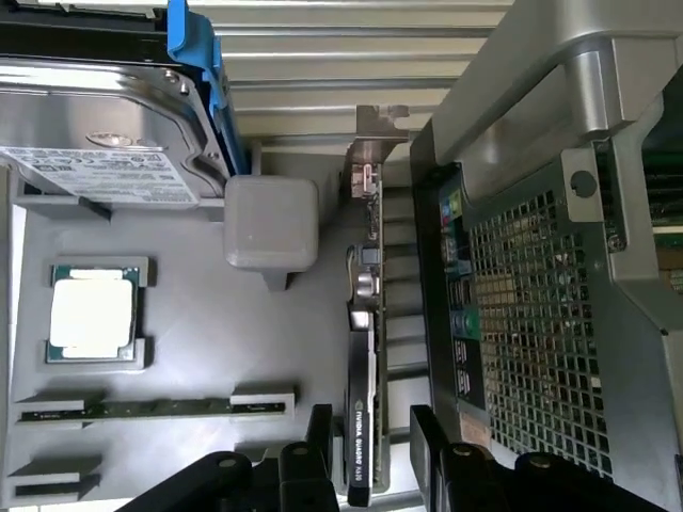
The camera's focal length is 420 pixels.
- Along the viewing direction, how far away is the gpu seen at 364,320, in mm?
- 187 millimetres.
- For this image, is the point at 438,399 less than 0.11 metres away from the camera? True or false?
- False.
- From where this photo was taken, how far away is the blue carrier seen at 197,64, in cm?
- 12.0 centimetres.
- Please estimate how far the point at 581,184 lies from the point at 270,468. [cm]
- 12.2 centimetres.
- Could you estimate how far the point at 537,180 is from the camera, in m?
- 0.162 metres.
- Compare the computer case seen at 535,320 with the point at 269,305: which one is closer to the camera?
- The computer case seen at 535,320.
